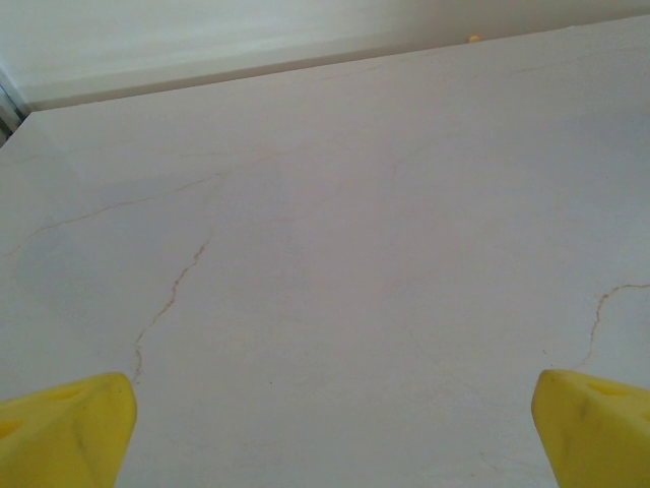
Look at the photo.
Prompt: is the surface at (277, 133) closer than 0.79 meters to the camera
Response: Yes

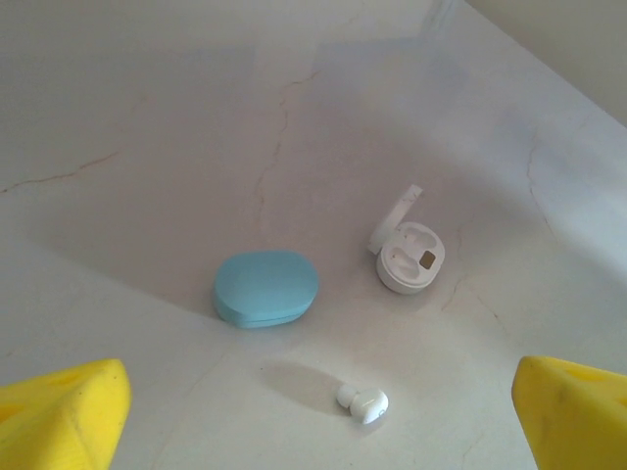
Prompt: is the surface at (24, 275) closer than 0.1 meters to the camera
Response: No

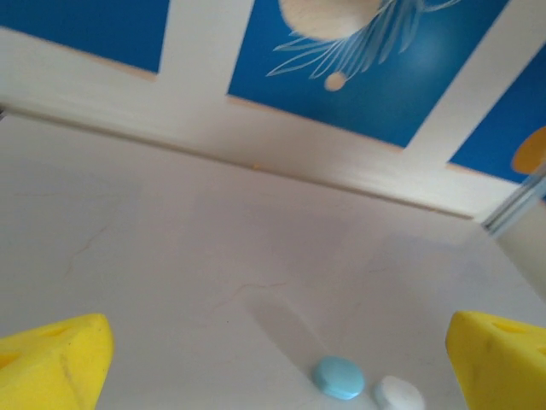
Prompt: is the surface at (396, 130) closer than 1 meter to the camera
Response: Yes

